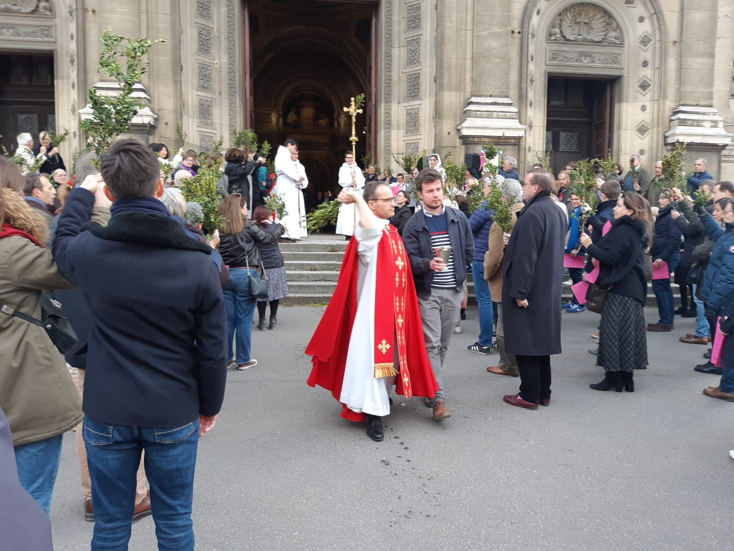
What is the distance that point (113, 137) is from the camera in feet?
13.5

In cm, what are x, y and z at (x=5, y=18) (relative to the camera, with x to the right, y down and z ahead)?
(-810, -576, 1334)

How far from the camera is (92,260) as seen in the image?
7.41 feet

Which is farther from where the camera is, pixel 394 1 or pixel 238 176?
pixel 394 1

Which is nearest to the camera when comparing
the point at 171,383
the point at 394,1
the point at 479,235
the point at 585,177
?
the point at 171,383

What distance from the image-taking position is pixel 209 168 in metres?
8.90

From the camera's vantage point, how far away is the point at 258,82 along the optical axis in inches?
988

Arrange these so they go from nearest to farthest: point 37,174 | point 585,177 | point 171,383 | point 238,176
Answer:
point 171,383 → point 37,174 → point 585,177 → point 238,176

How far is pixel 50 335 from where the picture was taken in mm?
2592

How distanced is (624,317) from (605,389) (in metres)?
0.75

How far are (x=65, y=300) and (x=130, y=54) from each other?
1.61 metres

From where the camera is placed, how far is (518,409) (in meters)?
5.38

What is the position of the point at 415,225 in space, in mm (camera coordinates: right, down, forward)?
(418, -436, 5164)

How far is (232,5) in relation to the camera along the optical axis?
567 inches

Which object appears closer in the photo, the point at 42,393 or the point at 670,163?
the point at 42,393

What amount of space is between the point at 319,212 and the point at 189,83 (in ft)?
34.0

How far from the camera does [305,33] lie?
22.2 meters

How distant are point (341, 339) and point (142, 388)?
2.69 metres

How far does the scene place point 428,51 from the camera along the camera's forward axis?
14.2m

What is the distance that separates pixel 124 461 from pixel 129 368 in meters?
0.41

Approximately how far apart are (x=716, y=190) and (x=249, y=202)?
8.27 metres

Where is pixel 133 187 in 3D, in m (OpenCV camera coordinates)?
(-0.90, -0.34, 2.29)

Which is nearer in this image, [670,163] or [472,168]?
[670,163]
